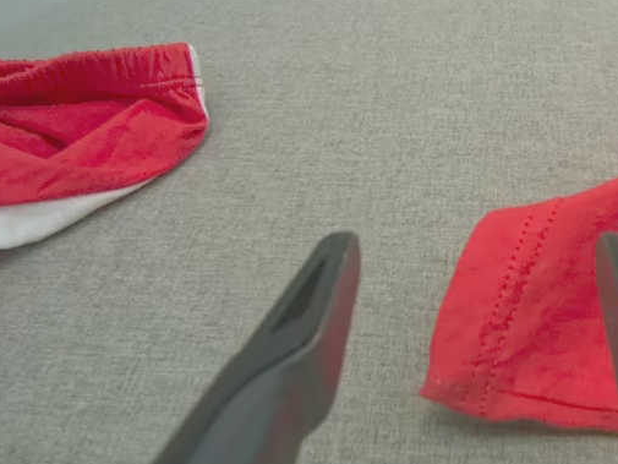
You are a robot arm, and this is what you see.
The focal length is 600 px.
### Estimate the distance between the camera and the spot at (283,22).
Approximately 32.3 cm.

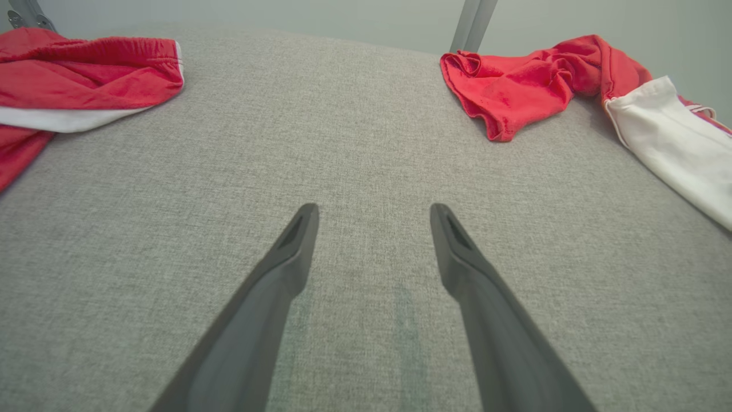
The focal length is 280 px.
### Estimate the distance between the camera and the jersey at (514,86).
Approximately 24.8 cm.

